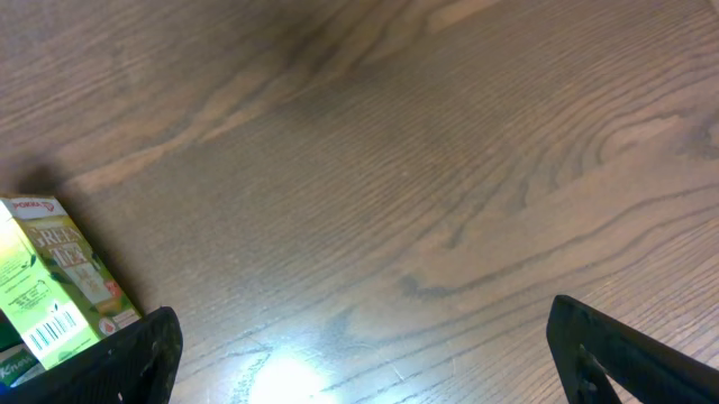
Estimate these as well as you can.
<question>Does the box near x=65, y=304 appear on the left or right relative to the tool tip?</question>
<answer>left</answer>
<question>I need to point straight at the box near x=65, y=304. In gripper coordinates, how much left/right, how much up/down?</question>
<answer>left by 190mm, down by 89mm</answer>
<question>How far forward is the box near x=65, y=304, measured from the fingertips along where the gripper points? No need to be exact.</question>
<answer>112mm</answer>
